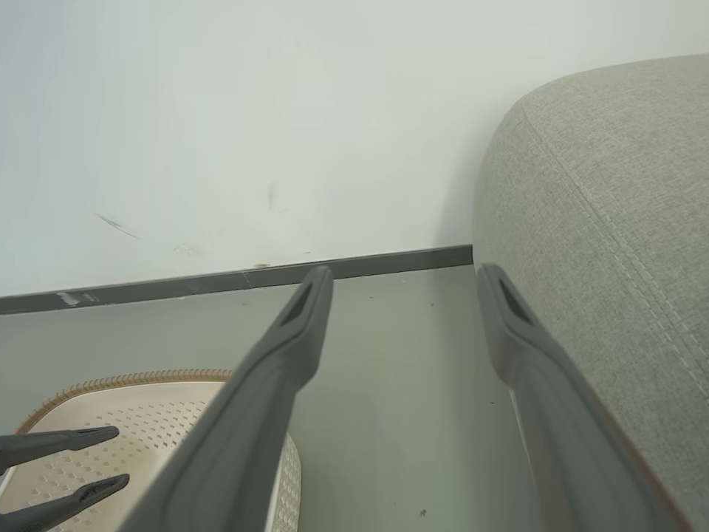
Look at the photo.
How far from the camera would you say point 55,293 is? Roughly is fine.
70 centimeters
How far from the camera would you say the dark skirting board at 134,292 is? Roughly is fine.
69 centimeters
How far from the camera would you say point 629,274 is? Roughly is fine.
17 centimeters
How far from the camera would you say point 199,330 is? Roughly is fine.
62 centimeters
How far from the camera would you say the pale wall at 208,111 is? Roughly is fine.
44 centimeters
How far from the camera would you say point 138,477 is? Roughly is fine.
45 centimeters
